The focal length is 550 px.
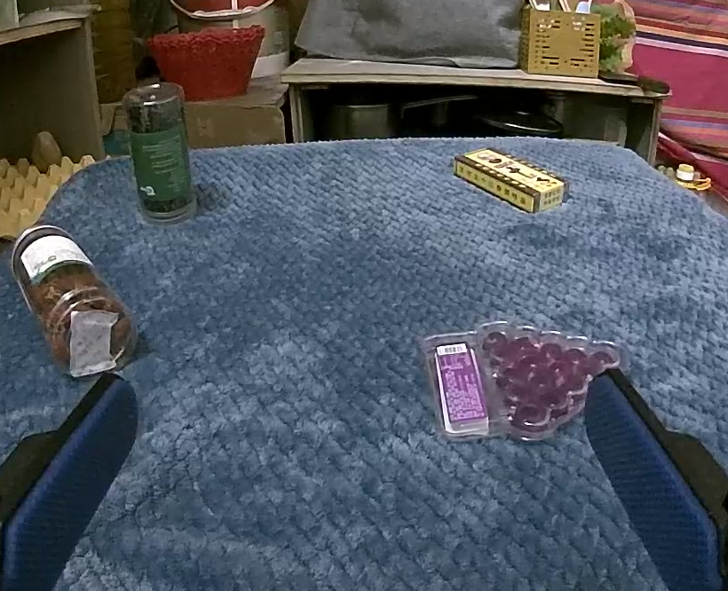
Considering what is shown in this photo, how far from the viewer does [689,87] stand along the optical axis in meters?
1.288

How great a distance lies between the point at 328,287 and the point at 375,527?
0.680 feet

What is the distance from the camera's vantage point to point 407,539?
0.216 metres

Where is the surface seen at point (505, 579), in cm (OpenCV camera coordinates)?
(5.6, 11.6, 19.6)

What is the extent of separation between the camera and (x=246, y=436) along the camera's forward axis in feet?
0.886

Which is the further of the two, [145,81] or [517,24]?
[145,81]

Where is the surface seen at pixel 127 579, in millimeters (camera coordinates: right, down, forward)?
(-95, 120, 189)

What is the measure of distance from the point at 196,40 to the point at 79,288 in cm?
70.9

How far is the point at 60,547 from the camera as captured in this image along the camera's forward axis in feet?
0.242

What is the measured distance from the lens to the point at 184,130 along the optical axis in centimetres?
46.3

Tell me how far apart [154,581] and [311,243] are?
0.315 metres

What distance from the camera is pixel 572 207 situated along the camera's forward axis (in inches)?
20.35

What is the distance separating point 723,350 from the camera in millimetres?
308

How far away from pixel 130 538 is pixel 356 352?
172 mm

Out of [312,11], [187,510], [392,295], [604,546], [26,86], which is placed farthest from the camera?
[312,11]

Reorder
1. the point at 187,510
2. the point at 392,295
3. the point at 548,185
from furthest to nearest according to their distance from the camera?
the point at 548,185
the point at 392,295
the point at 187,510

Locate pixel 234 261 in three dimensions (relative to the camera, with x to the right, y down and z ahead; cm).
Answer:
(-10.3, -2.6, 43.2)

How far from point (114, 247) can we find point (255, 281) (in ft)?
0.491

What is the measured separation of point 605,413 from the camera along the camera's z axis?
0.102m

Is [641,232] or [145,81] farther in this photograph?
[145,81]

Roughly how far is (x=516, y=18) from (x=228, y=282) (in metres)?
0.849

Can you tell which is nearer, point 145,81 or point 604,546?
point 604,546

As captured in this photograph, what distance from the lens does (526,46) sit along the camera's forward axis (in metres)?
0.948
